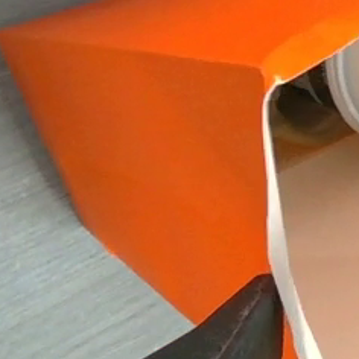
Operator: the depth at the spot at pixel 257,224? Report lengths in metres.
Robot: 0.150 m or so.
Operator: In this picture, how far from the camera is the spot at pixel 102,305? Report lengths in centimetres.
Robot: The camera is 39.7 cm from the spot at pixel 102,305.
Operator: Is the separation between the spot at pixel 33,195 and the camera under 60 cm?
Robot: yes
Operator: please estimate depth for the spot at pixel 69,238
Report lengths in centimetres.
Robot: Close to 38.4 cm.
